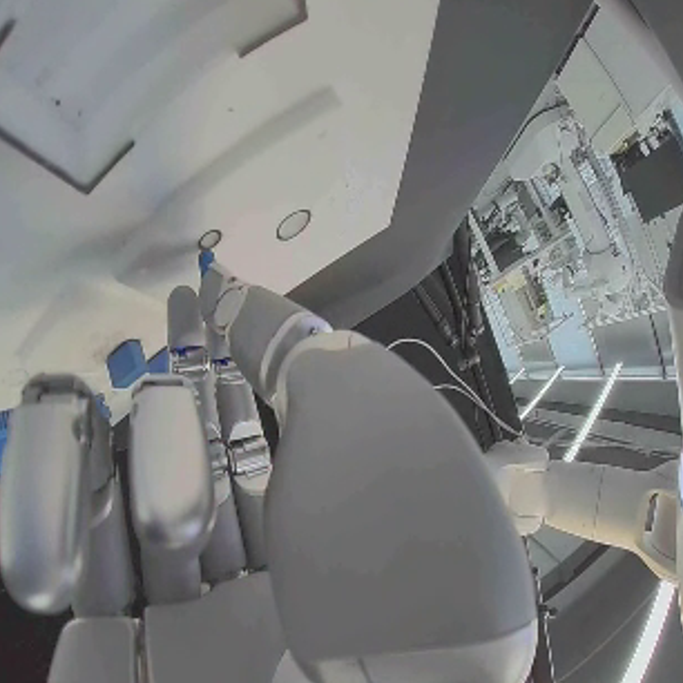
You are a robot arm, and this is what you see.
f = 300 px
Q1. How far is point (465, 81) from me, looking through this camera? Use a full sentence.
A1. From where the picture was taken, point (465, 81) is about 148 millimeters away.

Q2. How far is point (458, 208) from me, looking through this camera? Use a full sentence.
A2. From where the picture was taken, point (458, 208) is about 357 millimeters away.

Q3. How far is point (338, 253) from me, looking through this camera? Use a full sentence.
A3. From where the picture was taken, point (338, 253) is about 259 millimeters away.

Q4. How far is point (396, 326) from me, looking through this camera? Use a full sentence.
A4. From where the picture was taken, point (396, 326) is about 678 millimeters away.

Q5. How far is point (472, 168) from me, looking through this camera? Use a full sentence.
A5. From where the picture was taken, point (472, 168) is about 267 millimeters away.

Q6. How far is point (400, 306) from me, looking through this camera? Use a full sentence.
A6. From where the picture was taken, point (400, 306) is about 686 millimeters away.

